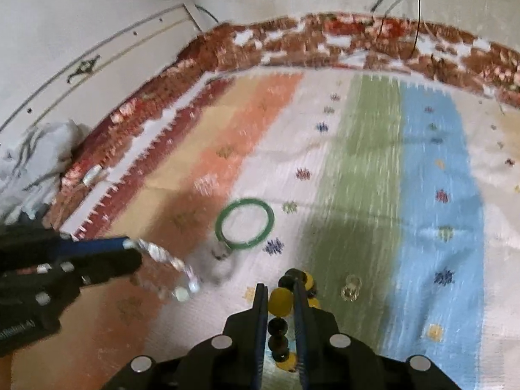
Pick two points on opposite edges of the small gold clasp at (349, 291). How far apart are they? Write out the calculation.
Physical size ≈ 2.7 cm
Endpoints: (345, 300), (357, 276)
Size in pixels = √((357 - 345)² + (300 - 276)²) = 27 px
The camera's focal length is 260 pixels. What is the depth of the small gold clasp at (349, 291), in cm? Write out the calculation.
Distance = focal length · physical size / size in pixels = 260 · 2.7 / 27 = 26.0 cm
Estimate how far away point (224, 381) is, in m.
0.066
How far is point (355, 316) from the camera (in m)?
0.230
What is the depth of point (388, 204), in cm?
29.6
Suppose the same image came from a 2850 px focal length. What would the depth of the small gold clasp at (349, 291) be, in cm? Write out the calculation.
Distance = focal length · physical size / size in pixels = 2850 · 2.7 / 27 = 285.0 cm
